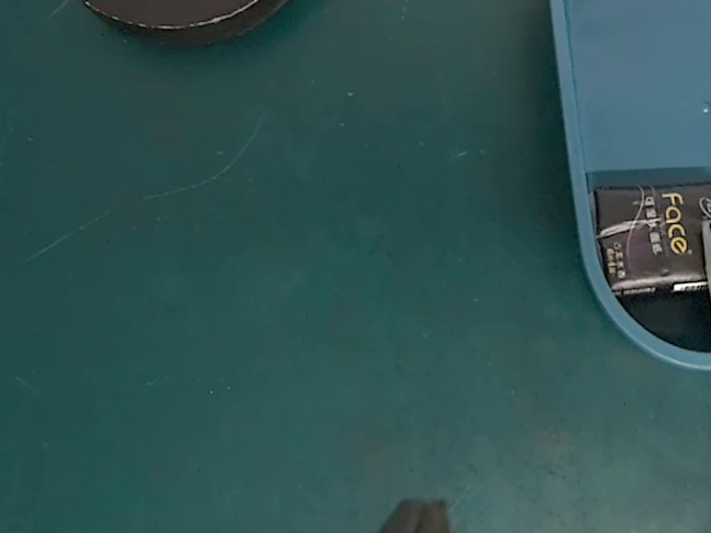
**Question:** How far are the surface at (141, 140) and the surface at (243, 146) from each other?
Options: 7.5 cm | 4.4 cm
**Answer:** 4.4 cm

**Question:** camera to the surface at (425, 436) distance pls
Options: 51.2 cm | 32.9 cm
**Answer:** 32.9 cm

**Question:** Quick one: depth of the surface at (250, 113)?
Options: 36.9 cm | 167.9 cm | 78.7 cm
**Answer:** 36.9 cm

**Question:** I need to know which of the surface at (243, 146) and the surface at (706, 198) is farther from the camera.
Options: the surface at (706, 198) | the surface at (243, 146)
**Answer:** the surface at (243, 146)

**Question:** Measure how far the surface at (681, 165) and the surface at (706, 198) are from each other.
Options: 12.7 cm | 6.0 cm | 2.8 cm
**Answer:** 2.8 cm

